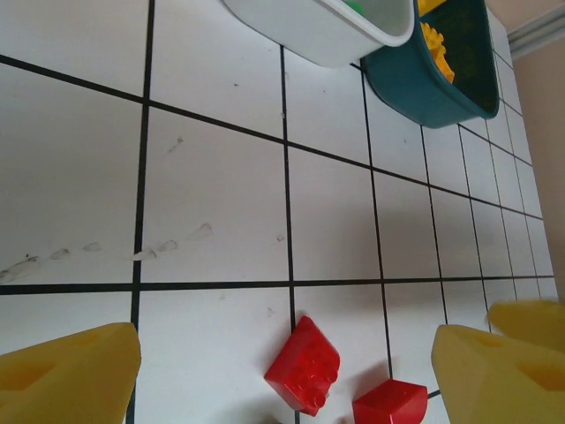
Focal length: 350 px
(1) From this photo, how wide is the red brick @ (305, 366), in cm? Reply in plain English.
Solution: I'd say 3.6 cm.
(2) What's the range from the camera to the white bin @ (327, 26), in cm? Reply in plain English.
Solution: About 23.5 cm.
